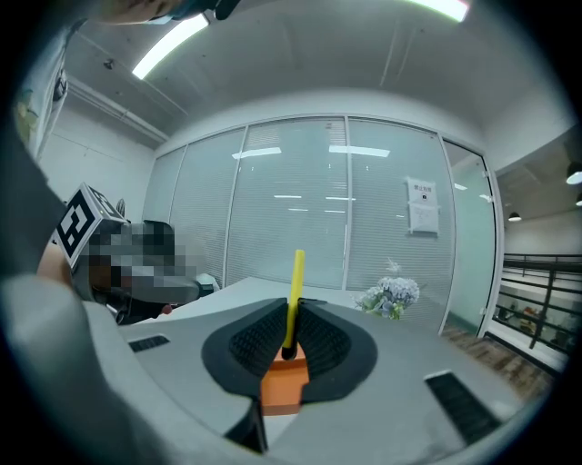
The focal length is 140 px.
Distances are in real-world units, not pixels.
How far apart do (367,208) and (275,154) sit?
100.3 centimetres

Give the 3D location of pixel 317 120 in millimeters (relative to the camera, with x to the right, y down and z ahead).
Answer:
(284, -1166, 1216)

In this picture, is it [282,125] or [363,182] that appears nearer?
[363,182]

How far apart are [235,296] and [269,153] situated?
1319 millimetres

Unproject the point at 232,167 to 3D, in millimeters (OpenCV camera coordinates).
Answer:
(-655, -696, 1385)

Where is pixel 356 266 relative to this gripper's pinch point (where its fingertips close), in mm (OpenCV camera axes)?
(539, 244, 920)

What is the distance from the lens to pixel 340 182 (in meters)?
1.110

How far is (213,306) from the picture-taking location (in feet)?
1.924

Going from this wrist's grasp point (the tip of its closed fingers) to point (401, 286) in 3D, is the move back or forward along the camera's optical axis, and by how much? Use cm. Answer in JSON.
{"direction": "forward", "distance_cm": 11.8}

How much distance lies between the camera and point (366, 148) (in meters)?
1.084

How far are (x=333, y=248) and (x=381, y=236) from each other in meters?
0.415

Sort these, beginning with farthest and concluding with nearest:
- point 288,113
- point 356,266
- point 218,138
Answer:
point 218,138, point 288,113, point 356,266

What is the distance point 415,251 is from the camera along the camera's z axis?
0.918m

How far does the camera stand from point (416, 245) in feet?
3.012

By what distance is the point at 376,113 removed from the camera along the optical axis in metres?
1.081

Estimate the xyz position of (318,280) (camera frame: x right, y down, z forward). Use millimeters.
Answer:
(226, 413, 1073)

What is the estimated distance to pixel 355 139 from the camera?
111.5 centimetres

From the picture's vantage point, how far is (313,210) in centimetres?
114.1

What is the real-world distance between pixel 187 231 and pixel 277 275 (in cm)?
126.3

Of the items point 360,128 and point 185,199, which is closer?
point 360,128

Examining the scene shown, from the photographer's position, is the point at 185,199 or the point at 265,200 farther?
the point at 185,199

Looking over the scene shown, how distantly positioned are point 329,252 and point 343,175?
669 mm

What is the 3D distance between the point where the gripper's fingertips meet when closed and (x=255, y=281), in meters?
1.059

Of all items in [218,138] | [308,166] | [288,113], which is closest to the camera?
[308,166]

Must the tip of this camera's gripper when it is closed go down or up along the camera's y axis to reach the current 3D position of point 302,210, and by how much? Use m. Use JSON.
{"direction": "up", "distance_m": 0.221}

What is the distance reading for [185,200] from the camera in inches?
60.04

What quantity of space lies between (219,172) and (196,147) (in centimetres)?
78.8
